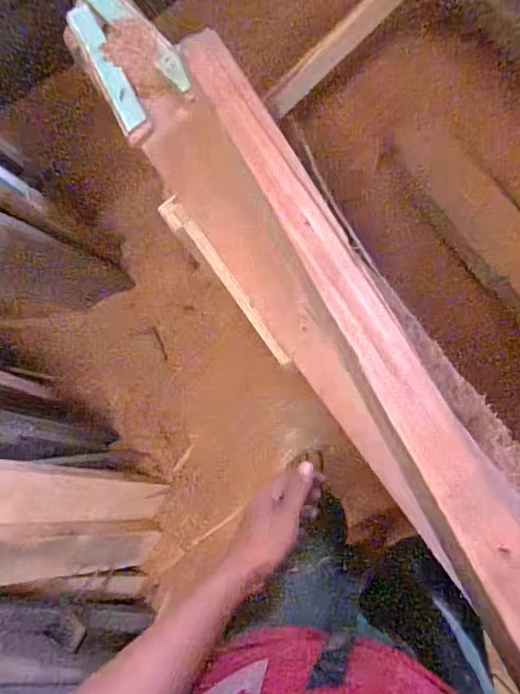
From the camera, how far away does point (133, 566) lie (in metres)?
1.313

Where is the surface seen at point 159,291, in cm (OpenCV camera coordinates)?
(-27.4, -15.3, 142.4)

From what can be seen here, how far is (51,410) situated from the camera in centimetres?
122.9

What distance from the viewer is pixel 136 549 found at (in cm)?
132.7

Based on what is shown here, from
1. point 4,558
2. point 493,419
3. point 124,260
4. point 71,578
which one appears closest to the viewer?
point 493,419

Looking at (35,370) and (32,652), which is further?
(35,370)

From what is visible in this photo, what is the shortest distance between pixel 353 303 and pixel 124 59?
1.976 ft

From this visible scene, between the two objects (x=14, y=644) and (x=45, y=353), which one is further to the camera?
(x=45, y=353)

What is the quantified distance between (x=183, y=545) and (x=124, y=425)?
0.369 meters

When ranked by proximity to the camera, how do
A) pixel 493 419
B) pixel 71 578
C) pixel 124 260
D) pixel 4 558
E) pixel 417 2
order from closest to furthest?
pixel 493 419 < pixel 417 2 < pixel 4 558 < pixel 71 578 < pixel 124 260

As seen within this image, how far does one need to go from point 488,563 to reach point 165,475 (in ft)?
3.496

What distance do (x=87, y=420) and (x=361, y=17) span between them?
1049 millimetres

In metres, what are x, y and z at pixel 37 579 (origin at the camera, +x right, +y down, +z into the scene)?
(-0.480, 0.500, 1.121)

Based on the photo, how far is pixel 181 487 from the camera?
54.77 inches

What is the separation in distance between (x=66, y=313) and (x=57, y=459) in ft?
1.177

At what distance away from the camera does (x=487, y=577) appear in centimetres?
41.4

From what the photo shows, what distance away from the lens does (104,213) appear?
1.360m

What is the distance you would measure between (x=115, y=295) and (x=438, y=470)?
1079 mm

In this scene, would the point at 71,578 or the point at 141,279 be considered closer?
the point at 71,578

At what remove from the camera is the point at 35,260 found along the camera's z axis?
48.51 inches

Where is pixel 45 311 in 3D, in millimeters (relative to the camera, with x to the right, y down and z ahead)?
(-515, -85, 1252)

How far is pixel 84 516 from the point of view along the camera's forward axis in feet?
4.075

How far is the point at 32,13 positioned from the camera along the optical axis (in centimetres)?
109.7
